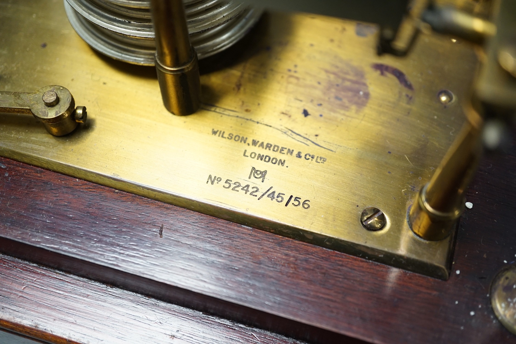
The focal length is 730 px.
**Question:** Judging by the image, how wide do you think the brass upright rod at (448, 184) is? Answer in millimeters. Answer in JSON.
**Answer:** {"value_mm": 9}

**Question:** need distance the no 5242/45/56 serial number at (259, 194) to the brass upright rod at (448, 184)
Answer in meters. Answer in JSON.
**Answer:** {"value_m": 0.054}

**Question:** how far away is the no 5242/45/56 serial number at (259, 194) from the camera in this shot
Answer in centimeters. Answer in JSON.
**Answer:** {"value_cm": 21.1}

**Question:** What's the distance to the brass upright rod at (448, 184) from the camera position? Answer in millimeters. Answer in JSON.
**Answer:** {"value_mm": 188}

